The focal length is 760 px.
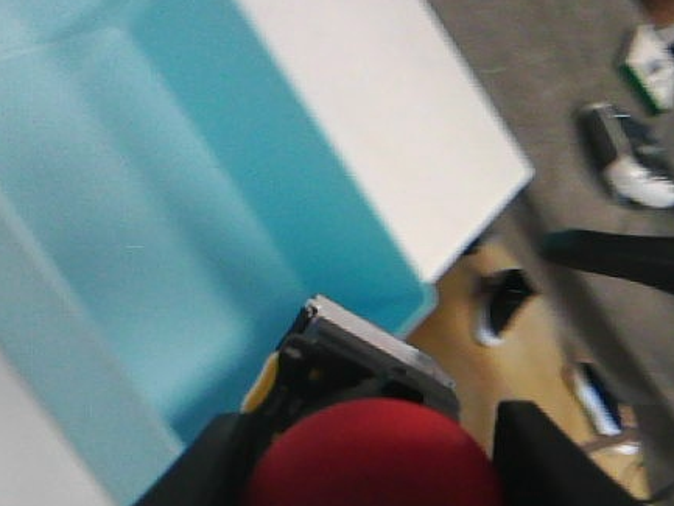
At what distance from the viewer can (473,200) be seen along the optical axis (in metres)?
0.848

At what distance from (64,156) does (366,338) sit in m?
0.425

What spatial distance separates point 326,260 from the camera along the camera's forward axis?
599 mm

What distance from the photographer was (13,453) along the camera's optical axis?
1.440 feet

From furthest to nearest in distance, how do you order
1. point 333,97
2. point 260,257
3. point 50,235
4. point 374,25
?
point 374,25 → point 333,97 → point 260,257 → point 50,235

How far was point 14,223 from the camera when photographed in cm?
38.2

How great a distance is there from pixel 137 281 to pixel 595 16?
1104mm

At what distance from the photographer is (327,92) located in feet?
2.449

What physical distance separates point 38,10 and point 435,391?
0.443m

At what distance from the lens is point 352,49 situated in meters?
0.802

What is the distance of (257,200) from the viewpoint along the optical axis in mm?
609

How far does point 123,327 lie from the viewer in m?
0.508

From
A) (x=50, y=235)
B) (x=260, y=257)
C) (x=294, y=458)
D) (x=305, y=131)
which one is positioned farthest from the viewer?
(x=260, y=257)

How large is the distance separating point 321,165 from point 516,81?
558 millimetres

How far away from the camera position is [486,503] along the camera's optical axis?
10.0 cm

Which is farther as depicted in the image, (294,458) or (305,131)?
(305,131)

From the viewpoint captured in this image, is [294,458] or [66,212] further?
[66,212]

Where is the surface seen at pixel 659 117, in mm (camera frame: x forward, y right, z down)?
(1386, 598, -252)

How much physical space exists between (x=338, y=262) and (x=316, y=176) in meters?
0.070

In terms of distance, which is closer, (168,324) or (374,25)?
(168,324)

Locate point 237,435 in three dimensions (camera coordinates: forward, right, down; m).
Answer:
(0.110, -0.014, 0.026)

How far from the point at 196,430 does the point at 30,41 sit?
28.4cm

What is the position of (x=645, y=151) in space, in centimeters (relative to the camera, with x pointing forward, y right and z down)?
(112.9, 46.6, -15.3)
